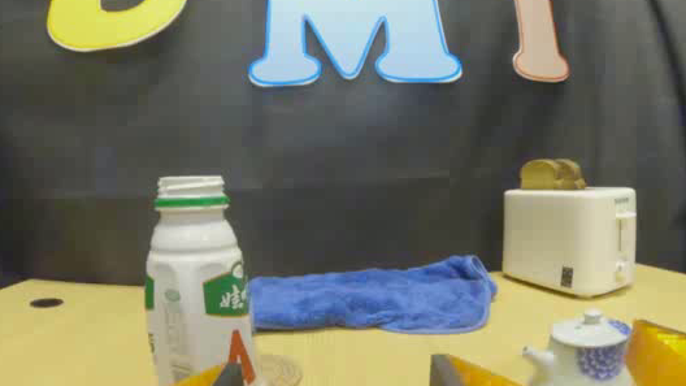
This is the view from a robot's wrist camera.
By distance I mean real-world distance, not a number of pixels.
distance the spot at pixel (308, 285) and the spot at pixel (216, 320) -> 33 cm
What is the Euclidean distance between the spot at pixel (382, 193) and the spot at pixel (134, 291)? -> 47 cm
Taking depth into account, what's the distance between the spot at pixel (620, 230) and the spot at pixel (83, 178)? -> 88 cm
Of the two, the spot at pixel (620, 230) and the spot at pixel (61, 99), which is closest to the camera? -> the spot at pixel (620, 230)
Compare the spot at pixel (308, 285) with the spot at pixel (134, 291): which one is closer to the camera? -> the spot at pixel (308, 285)
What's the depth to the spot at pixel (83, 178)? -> 65 cm
